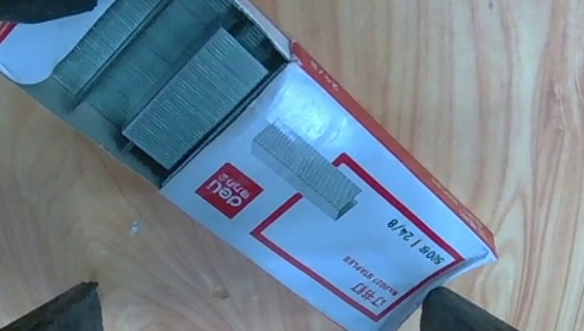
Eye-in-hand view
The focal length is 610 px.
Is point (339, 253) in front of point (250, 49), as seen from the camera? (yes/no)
No
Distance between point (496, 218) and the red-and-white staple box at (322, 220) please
4.6 centimetres
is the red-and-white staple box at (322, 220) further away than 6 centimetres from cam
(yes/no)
Yes
